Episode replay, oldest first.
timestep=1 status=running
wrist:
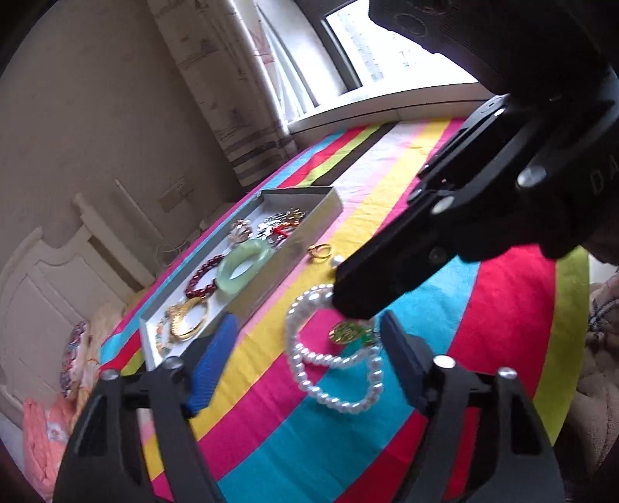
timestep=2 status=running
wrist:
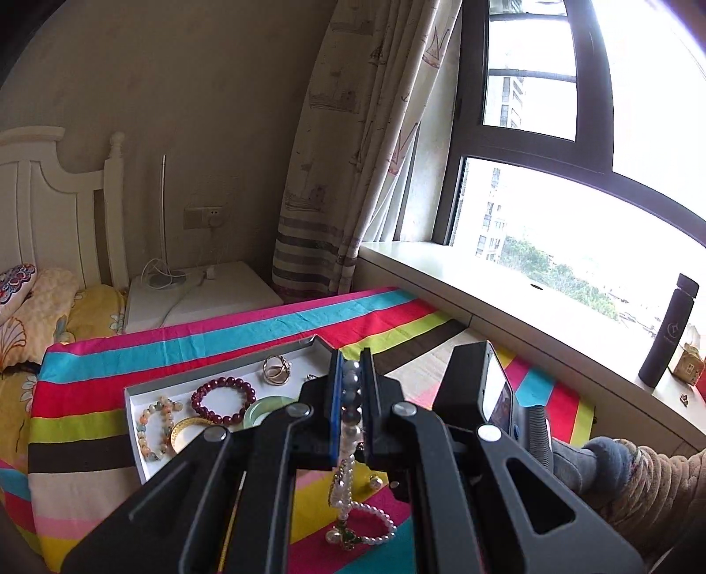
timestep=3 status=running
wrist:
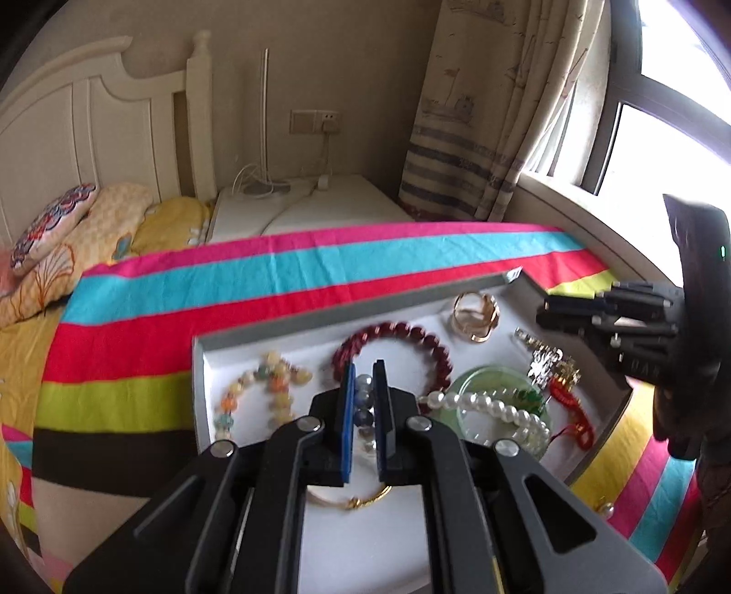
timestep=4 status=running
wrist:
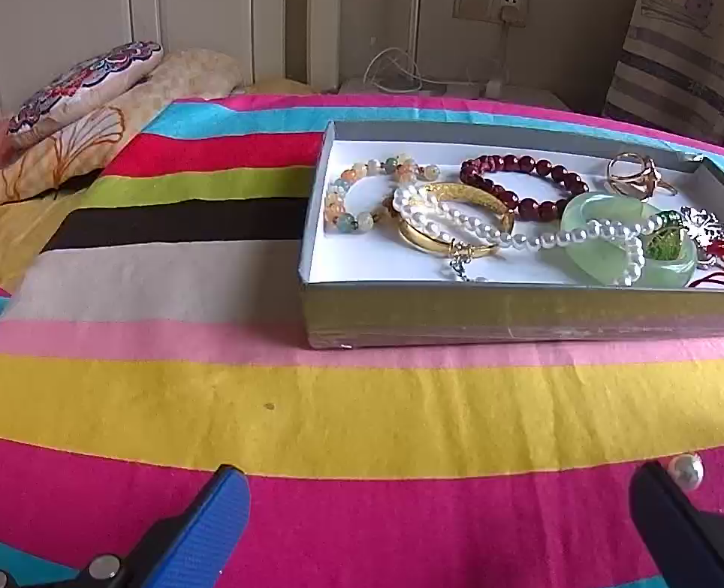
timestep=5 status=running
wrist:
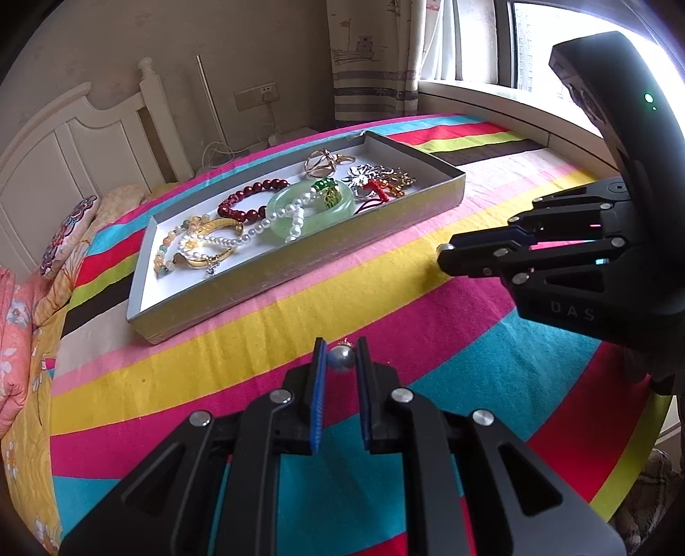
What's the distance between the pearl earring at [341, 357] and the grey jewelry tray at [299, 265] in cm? 8.1 cm.
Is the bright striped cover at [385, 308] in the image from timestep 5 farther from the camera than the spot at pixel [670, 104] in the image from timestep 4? No.
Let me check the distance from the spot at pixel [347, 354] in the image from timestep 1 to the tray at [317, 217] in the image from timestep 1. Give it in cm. 15.2 cm.
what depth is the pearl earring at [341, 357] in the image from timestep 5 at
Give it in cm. 11.6 cm.
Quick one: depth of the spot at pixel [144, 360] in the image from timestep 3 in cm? 16.2 cm.
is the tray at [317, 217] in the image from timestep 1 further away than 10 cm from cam Yes.
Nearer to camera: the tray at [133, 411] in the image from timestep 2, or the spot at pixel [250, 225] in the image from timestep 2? The tray at [133, 411] in the image from timestep 2.
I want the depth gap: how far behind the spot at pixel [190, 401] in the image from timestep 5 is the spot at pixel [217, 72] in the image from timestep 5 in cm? 56.6 cm.
